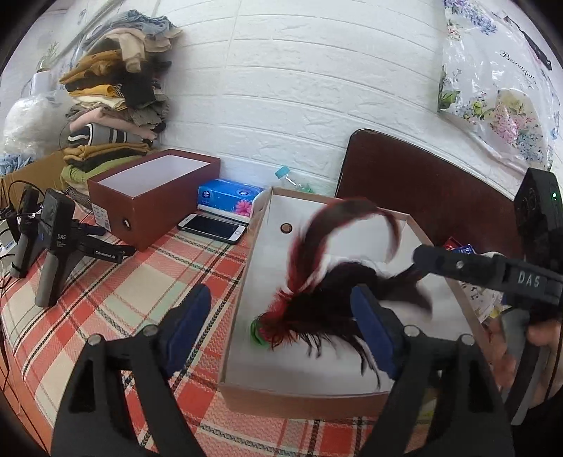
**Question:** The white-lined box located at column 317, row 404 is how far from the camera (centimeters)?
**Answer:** 10.5 cm

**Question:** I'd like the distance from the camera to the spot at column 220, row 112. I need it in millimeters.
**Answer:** 457 mm

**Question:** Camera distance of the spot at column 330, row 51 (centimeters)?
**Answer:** 33.0 cm

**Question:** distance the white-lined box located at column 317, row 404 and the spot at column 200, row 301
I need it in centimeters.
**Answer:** 10.2 cm

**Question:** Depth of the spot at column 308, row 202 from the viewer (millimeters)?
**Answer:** 356 mm

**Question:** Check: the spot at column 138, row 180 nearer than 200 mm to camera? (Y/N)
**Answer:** N

